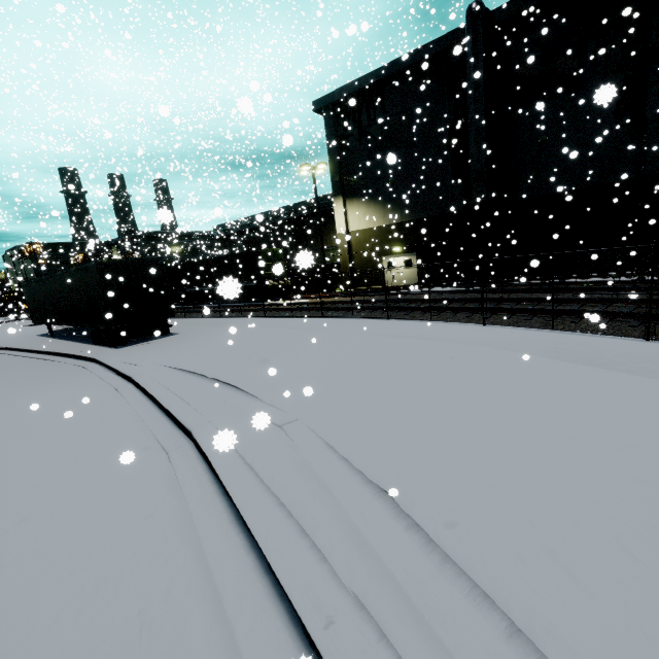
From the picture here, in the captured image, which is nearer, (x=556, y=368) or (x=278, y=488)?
(x=278, y=488)

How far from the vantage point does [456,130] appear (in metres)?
22.0

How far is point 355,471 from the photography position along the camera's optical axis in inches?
149

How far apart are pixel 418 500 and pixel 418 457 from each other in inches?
28.6

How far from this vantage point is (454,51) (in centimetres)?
389

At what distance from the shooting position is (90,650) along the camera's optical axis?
8.23ft

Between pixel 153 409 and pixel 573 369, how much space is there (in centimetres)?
828

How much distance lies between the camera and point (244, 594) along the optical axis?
2.71 metres

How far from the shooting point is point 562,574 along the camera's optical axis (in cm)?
236

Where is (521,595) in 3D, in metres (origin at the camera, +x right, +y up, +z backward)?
(1.32, -1.83, -2.26)

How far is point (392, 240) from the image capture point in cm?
2706

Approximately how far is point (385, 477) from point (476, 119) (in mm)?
23425

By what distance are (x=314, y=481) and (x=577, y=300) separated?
38.4ft

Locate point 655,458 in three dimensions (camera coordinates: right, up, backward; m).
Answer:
(3.37, -1.34, -3.41)

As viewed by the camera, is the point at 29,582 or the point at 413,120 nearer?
the point at 29,582

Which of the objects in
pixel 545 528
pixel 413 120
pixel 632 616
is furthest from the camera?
pixel 413 120

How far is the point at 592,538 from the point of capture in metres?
2.61

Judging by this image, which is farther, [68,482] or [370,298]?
[370,298]

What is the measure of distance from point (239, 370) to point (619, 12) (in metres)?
26.0

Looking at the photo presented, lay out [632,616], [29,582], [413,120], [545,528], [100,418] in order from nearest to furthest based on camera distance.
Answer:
[632,616] < [545,528] < [29,582] < [100,418] < [413,120]

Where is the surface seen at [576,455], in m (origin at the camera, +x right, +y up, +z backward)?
(2.69, -1.38, -3.59)

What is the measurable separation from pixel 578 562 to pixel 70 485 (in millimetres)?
6027

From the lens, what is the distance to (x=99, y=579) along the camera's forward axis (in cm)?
313
